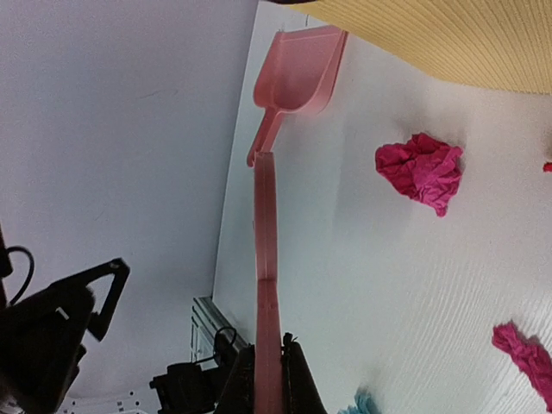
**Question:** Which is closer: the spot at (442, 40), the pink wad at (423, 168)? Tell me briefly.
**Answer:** Going with the spot at (442, 40).

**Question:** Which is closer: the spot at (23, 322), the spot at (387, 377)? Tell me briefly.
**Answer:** Going with the spot at (23, 322).

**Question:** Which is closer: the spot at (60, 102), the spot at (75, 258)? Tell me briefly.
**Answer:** Going with the spot at (60, 102).

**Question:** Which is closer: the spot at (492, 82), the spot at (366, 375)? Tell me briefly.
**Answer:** Going with the spot at (492, 82).

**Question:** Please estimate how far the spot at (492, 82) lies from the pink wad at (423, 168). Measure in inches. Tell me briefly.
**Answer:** Close to 3.4 in.

